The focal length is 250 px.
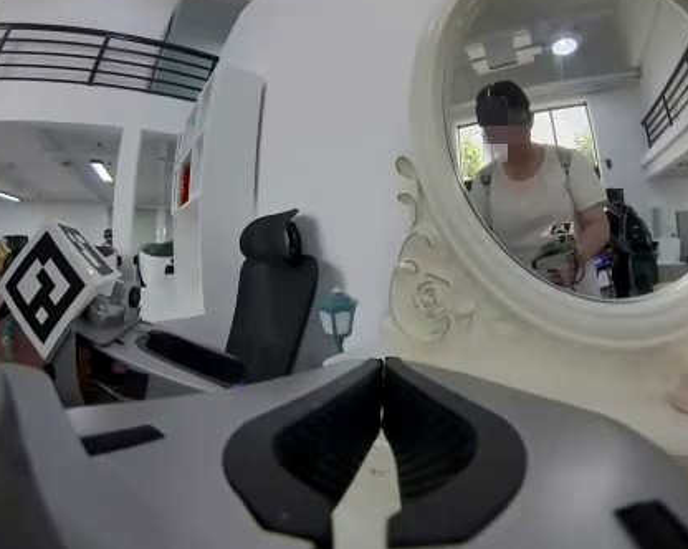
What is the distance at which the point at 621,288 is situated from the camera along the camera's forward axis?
0.191 meters

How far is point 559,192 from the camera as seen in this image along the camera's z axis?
0.785ft

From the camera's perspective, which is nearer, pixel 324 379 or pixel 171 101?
pixel 324 379

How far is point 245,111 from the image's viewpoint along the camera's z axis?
1047mm

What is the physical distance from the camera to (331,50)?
0.628m

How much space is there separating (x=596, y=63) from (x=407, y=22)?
1.371 feet

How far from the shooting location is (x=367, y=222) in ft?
1.914

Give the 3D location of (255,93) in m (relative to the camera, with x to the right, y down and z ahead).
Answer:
(-0.484, -0.888, 1.060)

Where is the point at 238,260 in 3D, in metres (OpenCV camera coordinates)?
(-0.470, -0.055, 1.108)

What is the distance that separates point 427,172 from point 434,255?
0.128 m

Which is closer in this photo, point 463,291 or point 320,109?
point 463,291

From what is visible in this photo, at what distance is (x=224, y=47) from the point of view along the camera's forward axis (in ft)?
8.162

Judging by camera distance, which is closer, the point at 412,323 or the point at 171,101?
the point at 412,323

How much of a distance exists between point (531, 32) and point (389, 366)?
1.643ft

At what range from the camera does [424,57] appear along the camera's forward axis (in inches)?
12.14

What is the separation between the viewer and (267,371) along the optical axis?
0.693m

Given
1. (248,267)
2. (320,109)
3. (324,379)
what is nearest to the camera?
(324,379)

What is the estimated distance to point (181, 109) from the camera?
2.569 metres

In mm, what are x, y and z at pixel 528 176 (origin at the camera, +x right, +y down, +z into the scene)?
(250, -131, 265)

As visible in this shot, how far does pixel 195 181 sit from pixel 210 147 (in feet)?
0.761

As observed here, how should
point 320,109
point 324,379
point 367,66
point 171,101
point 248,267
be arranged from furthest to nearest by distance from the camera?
point 171,101, point 248,267, point 320,109, point 367,66, point 324,379

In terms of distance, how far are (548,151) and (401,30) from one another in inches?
17.82

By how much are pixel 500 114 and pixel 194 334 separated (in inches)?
47.75
